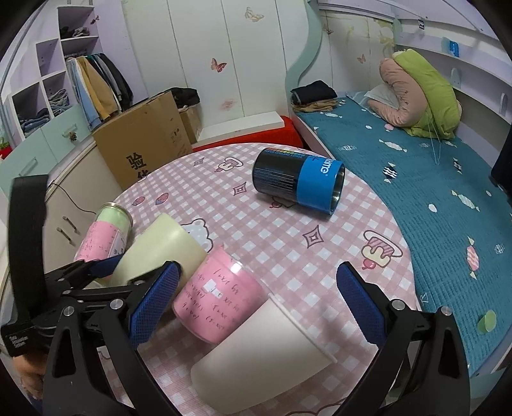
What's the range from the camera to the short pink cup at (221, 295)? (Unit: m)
0.126 m
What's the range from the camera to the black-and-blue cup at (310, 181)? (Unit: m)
0.211 m
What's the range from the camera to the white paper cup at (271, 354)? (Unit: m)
0.091 m
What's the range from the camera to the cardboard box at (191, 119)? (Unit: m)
1.233 m
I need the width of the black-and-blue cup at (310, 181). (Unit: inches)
2.3 in
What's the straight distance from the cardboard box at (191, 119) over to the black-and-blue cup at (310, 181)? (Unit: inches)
50.6 in
